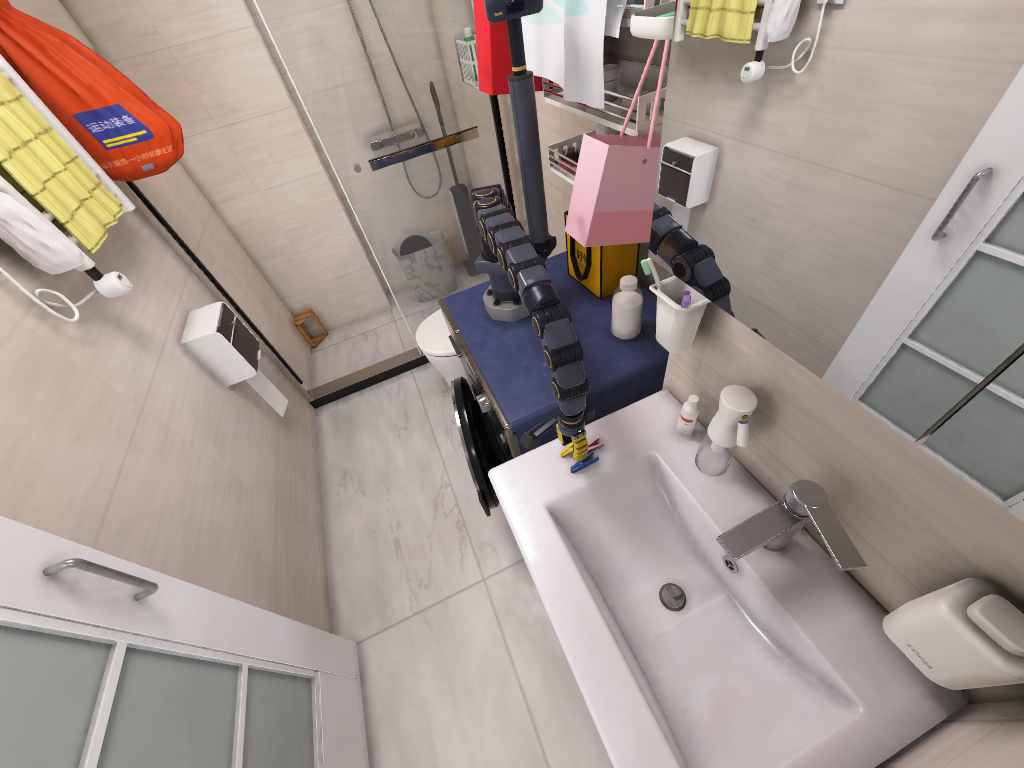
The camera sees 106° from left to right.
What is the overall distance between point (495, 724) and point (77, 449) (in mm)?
1342

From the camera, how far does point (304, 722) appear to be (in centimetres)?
103.5

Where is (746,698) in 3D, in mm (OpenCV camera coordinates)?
(357, 479, 593)

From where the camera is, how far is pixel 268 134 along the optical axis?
1.96 meters

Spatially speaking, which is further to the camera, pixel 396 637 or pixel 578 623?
pixel 396 637

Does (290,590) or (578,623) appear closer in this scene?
(578,623)

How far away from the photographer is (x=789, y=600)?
2.007 ft

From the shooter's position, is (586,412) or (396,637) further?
(396,637)

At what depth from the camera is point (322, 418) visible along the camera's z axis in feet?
7.32

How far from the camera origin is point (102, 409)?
930mm

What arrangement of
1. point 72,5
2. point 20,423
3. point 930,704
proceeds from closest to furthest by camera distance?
1. point 930,704
2. point 20,423
3. point 72,5

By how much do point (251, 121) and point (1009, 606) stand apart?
2782 mm

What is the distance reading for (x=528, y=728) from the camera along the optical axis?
1212mm

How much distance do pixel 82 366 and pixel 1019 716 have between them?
1.70 m

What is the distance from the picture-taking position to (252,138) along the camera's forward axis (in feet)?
6.39

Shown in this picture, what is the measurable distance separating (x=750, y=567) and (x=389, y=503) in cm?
152.5

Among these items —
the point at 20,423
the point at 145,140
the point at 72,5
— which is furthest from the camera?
the point at 72,5

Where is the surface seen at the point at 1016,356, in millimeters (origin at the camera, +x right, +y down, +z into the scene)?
(324, -18, 250)

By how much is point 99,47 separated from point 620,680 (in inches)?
109.05

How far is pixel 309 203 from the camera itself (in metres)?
2.22

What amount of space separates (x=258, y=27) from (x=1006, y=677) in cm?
298.2

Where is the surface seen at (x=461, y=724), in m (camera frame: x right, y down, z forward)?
(-0.161, 1.088, 1.244)

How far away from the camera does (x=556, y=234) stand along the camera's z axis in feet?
5.60
